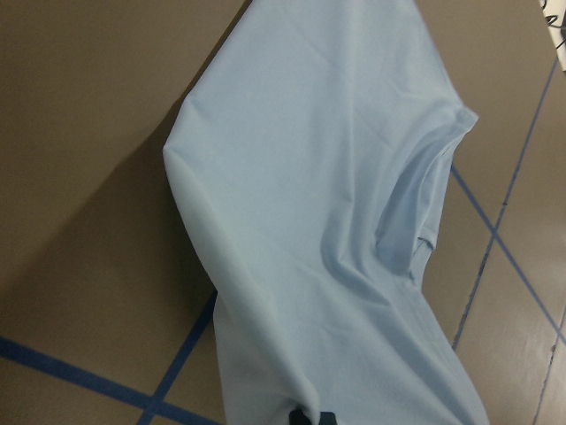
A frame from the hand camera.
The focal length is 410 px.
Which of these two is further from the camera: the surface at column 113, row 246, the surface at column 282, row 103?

surface at column 282, row 103

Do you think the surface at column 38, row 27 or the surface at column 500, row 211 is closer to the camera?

surface at column 38, row 27

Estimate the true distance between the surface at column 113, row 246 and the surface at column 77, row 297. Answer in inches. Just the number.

1.5

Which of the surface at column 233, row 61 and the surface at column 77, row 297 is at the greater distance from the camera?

surface at column 233, row 61

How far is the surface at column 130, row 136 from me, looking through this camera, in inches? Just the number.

11.0

